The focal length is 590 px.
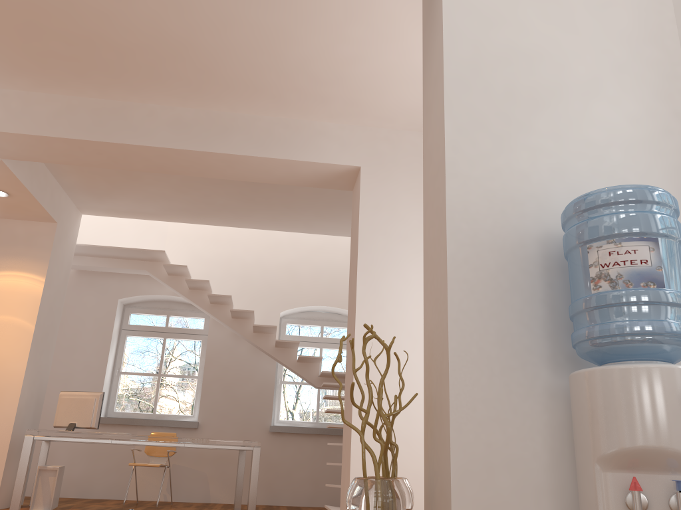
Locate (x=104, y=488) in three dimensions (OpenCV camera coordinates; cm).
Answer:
(-303, 300, 757)

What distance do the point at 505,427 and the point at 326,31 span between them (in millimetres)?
3030

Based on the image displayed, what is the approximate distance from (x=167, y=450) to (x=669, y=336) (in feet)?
21.2

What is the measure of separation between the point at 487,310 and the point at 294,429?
633cm

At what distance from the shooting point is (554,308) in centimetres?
221

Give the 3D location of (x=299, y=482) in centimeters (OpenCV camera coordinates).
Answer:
(-55, 304, 788)

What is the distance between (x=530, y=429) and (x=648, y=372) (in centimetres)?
50

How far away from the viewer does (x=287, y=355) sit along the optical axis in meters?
7.74

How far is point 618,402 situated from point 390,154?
3684mm

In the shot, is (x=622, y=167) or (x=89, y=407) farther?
(x=89, y=407)

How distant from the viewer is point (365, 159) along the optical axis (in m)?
5.10

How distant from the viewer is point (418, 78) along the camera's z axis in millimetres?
4520

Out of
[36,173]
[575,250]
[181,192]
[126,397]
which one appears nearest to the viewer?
[575,250]

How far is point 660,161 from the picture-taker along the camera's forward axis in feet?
8.15

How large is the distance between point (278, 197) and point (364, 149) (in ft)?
6.04

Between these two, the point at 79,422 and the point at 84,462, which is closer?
the point at 79,422

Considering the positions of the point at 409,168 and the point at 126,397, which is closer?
the point at 409,168

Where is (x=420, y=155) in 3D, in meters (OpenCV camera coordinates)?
(0.70, -0.87, 5.18)

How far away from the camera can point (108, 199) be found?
22.9 feet

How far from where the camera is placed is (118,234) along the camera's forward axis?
28.5ft

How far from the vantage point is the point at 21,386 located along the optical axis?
6059mm

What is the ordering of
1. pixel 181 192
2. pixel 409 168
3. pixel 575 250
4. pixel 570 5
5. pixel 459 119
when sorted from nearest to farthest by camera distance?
pixel 575 250
pixel 459 119
pixel 570 5
pixel 409 168
pixel 181 192

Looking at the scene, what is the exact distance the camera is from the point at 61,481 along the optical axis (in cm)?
633
